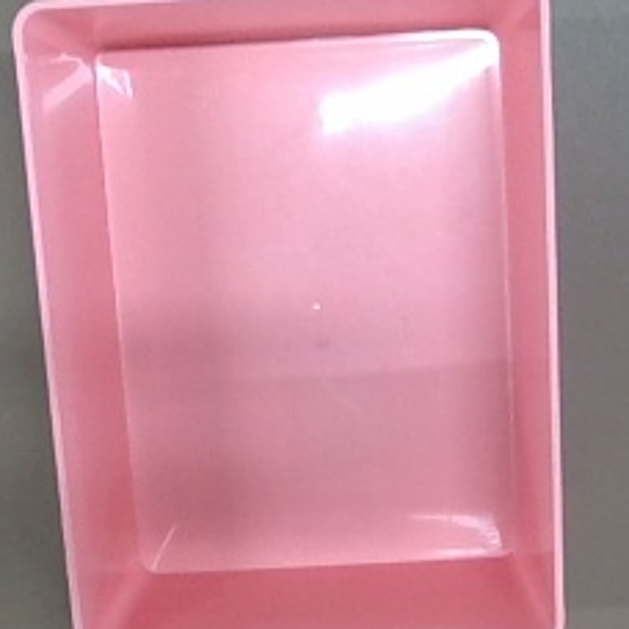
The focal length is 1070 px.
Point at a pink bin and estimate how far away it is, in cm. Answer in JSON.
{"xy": [293, 180], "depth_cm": 58.5}
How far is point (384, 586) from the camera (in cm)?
59.1
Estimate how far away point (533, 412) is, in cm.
55.2
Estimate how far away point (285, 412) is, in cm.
60.6
